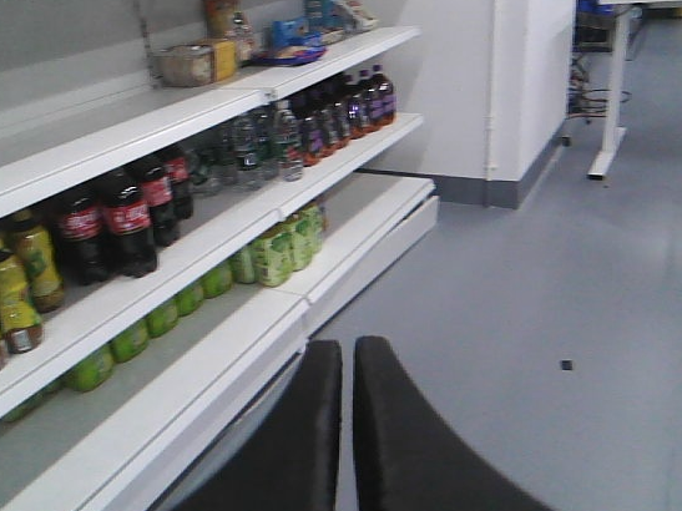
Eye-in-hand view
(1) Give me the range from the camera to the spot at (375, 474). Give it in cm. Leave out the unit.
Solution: 8.9
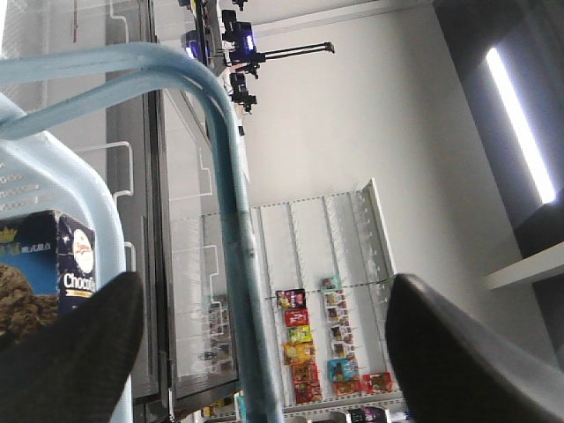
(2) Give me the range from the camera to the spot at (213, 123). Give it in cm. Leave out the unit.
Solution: 15.1
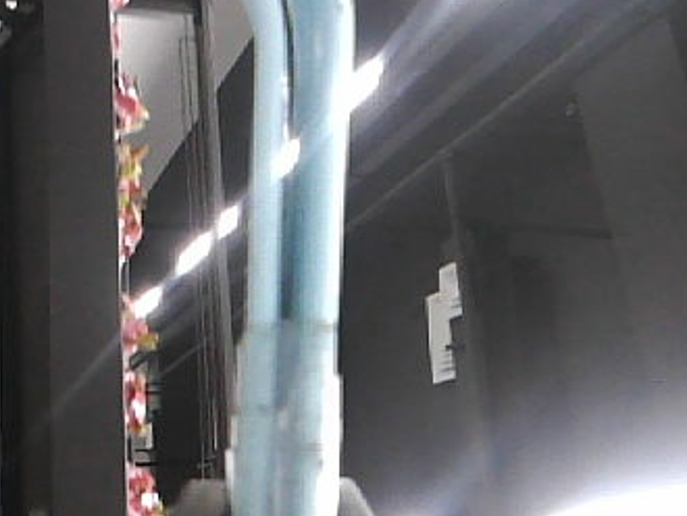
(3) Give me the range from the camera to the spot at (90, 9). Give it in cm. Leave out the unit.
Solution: 163.9
